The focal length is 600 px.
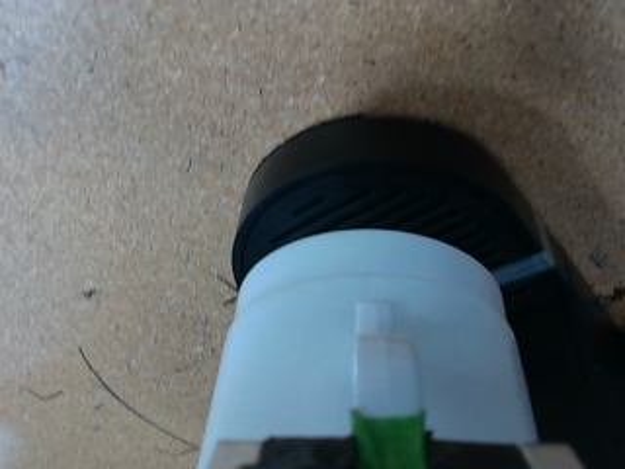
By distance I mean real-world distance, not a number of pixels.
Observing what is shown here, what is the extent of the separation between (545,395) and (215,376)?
199 mm

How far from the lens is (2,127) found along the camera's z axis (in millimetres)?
238

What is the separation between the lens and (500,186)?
21.4cm

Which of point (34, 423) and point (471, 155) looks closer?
point (471, 155)

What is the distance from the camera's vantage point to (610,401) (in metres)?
0.21

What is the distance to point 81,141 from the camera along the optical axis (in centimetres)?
24.0

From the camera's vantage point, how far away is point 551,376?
0.22 m

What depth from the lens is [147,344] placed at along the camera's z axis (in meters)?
0.34

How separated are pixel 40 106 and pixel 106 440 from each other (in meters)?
0.28

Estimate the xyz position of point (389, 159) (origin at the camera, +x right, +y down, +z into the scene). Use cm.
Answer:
(2.3, -2.5, 20.1)

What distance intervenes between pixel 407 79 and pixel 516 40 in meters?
0.04

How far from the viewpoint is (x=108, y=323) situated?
325 millimetres

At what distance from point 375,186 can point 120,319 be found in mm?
182

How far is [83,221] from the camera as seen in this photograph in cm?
27.2

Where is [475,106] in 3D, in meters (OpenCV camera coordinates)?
(0.055, -0.046, 0.217)

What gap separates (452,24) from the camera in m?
0.20

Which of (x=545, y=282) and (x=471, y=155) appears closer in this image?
(x=471, y=155)

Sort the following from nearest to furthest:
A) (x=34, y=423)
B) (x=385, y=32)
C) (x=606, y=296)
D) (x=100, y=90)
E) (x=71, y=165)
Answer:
(x=385, y=32), (x=100, y=90), (x=71, y=165), (x=606, y=296), (x=34, y=423)

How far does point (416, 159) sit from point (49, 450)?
0.38 meters

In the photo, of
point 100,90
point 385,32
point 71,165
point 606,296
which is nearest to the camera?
point 385,32

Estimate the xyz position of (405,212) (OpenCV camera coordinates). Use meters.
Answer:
(0.030, -0.008, 0.215)

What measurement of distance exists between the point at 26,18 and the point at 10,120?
0.05 metres

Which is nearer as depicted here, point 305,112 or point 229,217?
point 305,112
